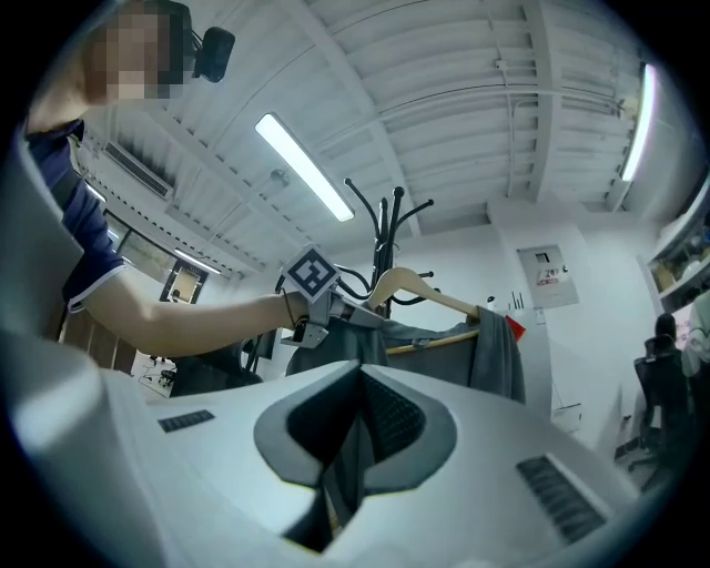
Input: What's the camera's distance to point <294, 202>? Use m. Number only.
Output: 2.0
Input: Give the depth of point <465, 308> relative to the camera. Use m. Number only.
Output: 0.3
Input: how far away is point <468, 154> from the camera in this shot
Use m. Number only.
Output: 1.1
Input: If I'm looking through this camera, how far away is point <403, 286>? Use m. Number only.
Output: 0.3
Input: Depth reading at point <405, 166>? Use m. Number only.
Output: 1.4
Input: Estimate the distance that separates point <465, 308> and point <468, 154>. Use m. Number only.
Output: 1.7
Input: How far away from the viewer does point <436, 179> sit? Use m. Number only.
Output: 1.5
